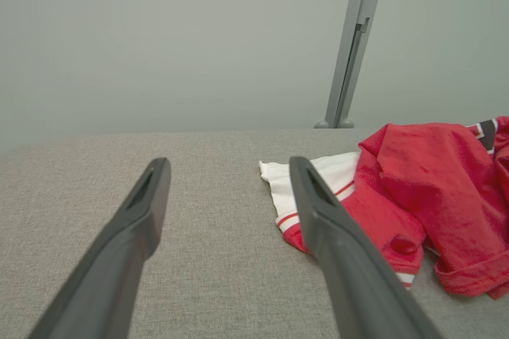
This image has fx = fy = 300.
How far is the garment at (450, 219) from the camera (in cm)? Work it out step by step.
Physical size ≈ 15.0 cm
Endpoints: (444, 124), (456, 293)
Size in pixels = sqrt((456 - 444)^2 + (293 - 124)^2) = 169 px
Depth = focal length * physical size / size in pixels = 300 * 15.0 / 169 = 26.6 cm
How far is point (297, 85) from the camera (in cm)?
75.4
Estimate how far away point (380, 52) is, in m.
0.732
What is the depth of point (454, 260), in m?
0.238
